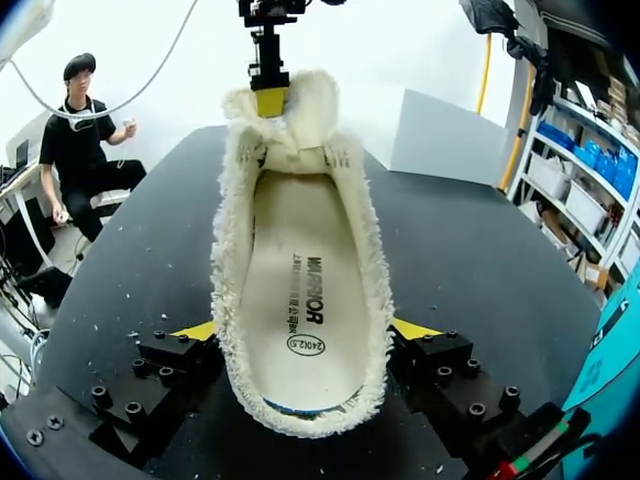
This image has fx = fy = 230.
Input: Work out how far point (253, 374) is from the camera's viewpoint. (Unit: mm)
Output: 83
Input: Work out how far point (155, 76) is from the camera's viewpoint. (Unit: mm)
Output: 889
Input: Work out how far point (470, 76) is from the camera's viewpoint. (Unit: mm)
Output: 1154
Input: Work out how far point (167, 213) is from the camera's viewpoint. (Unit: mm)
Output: 206
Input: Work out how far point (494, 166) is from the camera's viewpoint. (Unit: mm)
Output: 385
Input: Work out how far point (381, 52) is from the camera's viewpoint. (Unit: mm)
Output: 1070
